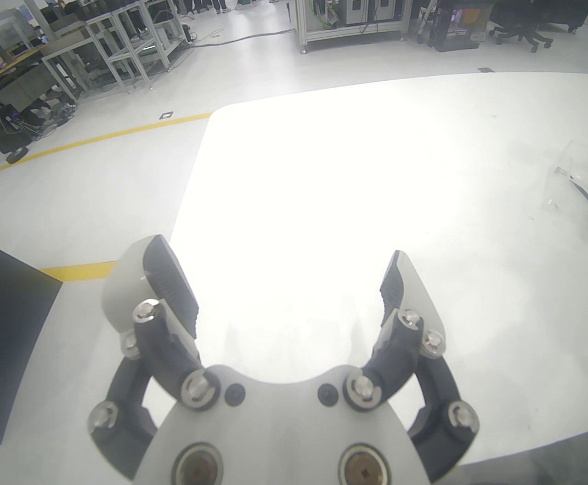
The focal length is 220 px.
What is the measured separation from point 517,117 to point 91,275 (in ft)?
5.607

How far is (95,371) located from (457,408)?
1273 millimetres

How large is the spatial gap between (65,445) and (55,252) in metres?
1.080

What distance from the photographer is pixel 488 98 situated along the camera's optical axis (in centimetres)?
37.8

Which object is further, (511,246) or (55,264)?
(55,264)

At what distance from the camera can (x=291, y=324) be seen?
20.4 centimetres

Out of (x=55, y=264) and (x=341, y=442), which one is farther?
(x=55, y=264)

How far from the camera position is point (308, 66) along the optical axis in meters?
2.242

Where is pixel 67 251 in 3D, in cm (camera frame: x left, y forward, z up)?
(133.2, 126.8, -5.6)

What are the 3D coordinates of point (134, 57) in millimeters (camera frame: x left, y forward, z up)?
(1589, 2143, 1944)

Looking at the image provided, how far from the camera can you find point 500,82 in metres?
0.407

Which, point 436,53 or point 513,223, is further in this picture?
point 436,53

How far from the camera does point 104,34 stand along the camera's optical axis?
7.050 feet

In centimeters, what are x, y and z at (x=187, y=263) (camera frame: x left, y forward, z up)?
(11.7, 25.9, -2.5)

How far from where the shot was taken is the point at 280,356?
0.189 meters

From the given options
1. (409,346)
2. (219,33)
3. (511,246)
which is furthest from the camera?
(219,33)

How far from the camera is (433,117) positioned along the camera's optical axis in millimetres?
361

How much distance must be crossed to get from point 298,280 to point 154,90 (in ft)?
10.905

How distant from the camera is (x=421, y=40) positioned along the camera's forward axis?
2243 mm

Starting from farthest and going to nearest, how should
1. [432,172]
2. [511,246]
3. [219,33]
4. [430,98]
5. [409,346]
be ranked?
[219,33], [430,98], [432,172], [511,246], [409,346]

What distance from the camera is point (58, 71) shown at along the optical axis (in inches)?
93.93

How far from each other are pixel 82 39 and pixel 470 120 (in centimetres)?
351.3

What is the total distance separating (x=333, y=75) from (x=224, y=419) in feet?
8.591
